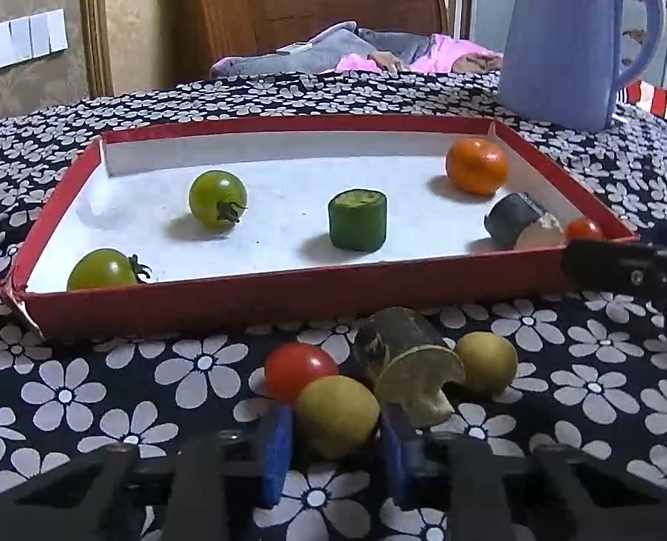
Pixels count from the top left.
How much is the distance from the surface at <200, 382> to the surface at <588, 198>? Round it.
~25 centimeters
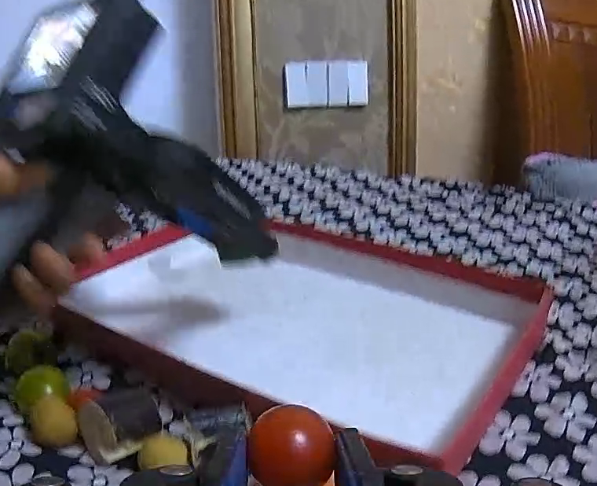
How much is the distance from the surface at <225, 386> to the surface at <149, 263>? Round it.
~22 centimeters
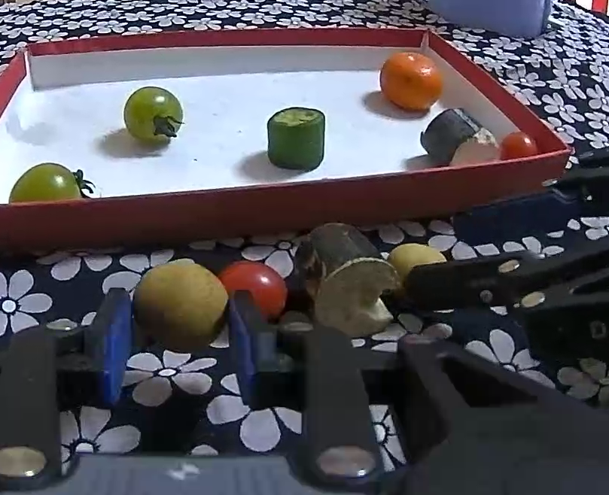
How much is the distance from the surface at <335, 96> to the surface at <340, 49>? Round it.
~5 centimeters
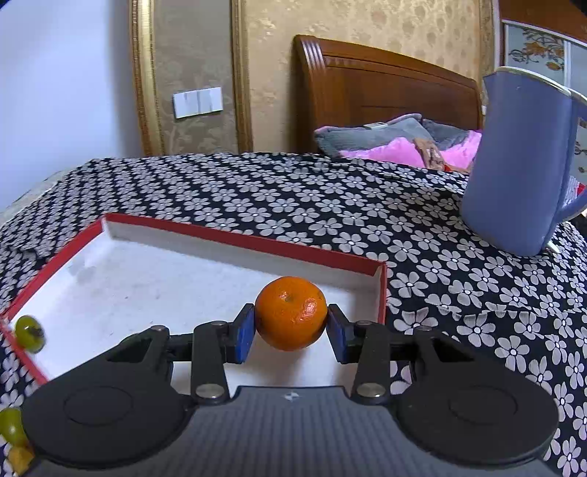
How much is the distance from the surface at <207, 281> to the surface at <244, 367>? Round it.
~9 centimeters
